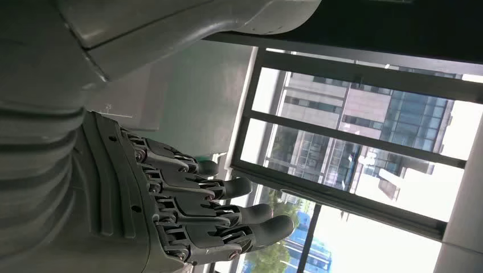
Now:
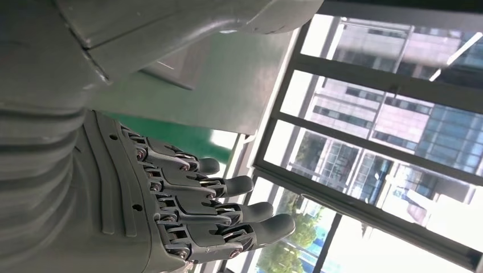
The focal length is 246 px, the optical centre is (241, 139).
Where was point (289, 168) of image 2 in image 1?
[266, 164]
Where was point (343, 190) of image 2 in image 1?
[319, 178]
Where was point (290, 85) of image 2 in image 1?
[259, 82]
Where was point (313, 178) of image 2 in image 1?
[289, 170]
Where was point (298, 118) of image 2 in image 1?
[270, 115]
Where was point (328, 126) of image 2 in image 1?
[299, 119]
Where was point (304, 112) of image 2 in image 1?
[275, 107]
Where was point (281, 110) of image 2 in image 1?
[253, 108]
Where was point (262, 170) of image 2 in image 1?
[240, 170]
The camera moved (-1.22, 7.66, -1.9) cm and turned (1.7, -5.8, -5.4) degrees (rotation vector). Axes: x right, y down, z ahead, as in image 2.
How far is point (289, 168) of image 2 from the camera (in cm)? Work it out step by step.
Same point in image 1: (266, 164)
Lens distortion: small
Corrected for the turn = (266, 164) rotated by (-1.7, 5.8, 5.4) degrees = (289, 175)
Disparity in y = 175 - 168 = 7 px, too small to triangulate
Depth by eye ≈ 263.7 cm
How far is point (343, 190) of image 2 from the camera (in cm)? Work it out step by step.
Same point in image 1: (319, 178)
Lens distortion: small
Corrected for the turn = (319, 178) rotated by (-1.7, 5.8, 5.4) degrees = (343, 196)
Disparity in y = 196 - 190 = 6 px, too small to triangulate
Depth by eye ≈ 241.8 cm
